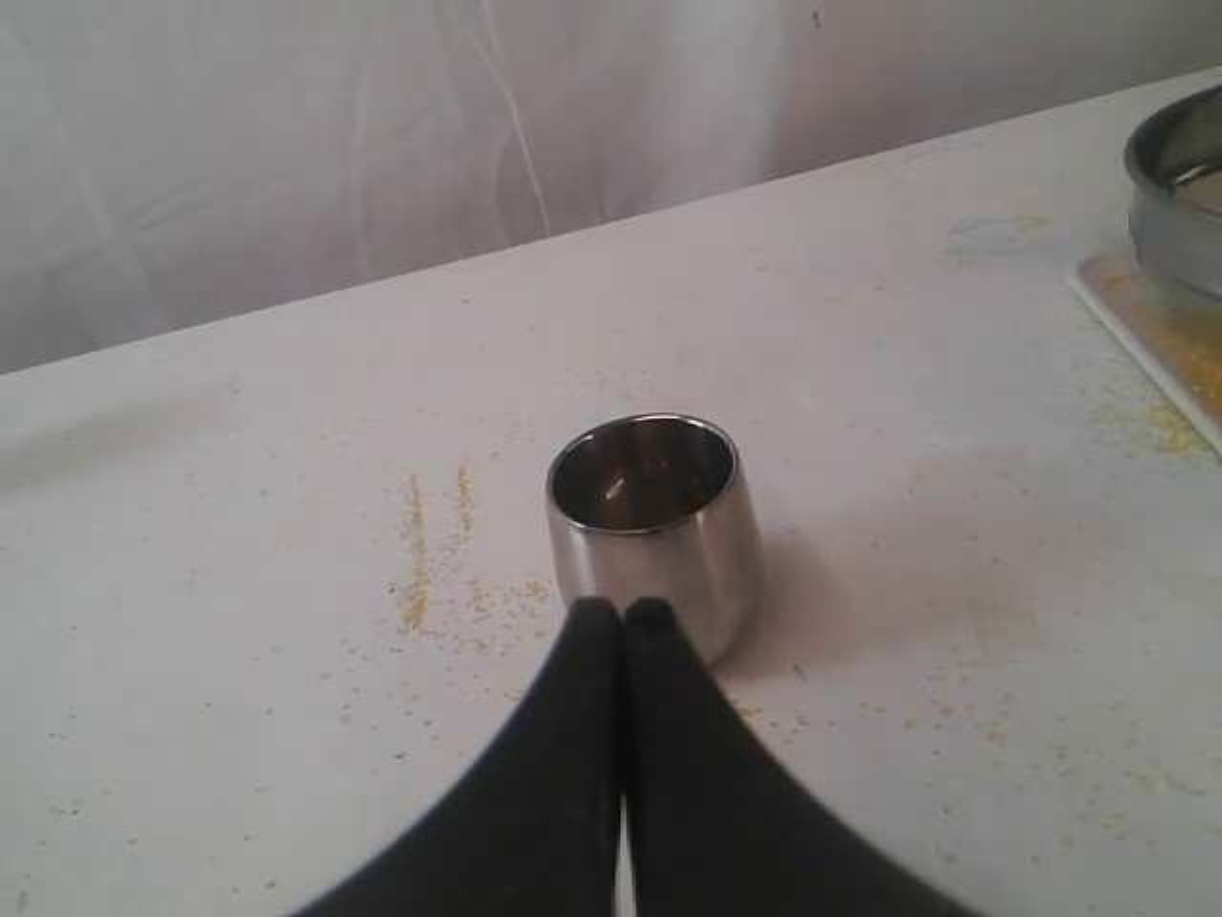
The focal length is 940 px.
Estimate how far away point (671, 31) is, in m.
0.733
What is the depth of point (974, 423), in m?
0.424
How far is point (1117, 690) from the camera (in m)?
0.298
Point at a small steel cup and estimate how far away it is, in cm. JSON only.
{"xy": [625, 476], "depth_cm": 34.6}
